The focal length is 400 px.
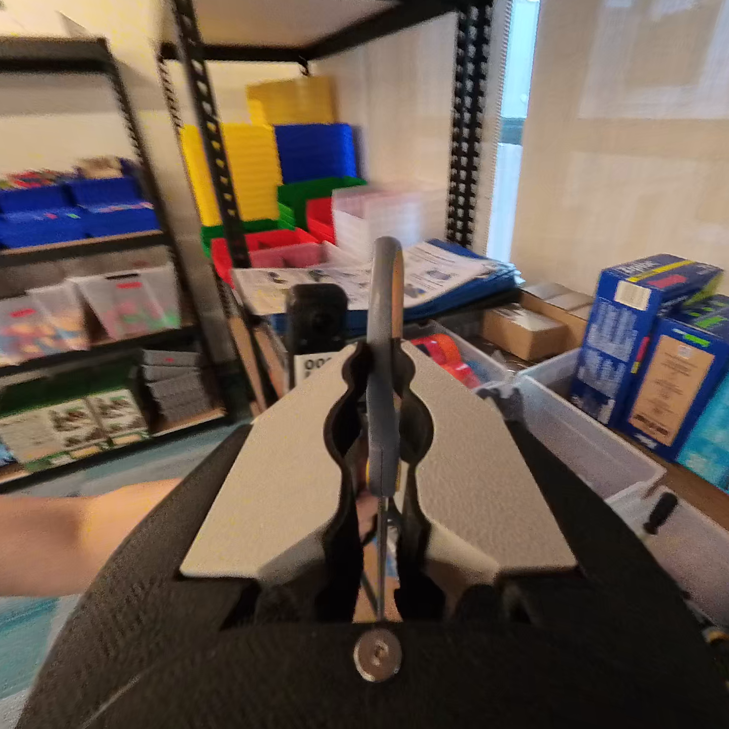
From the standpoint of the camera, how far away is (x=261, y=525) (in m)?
0.071

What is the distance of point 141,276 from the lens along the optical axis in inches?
73.63

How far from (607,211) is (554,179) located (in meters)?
0.147

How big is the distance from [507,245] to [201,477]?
3.431ft

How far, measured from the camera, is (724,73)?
52.6 cm

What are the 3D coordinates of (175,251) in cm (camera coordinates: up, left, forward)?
(52.4, 87.9, 194.0)

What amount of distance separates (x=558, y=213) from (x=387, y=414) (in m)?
0.868

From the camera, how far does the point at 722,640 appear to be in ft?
1.047

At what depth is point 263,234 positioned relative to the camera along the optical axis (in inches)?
52.50

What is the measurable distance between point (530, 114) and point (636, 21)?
0.238m

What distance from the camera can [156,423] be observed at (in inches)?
92.85

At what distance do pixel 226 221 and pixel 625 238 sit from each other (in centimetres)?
78.1

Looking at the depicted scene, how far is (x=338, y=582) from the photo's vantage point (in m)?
0.203

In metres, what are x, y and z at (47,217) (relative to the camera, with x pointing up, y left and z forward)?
(0.584, 1.264, 1.688)

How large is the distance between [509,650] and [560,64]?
3.209 feet

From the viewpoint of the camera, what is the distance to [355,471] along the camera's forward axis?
0.968ft

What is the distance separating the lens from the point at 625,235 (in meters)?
0.711

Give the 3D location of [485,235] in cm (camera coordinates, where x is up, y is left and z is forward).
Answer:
(33.2, -31.6, 102.5)
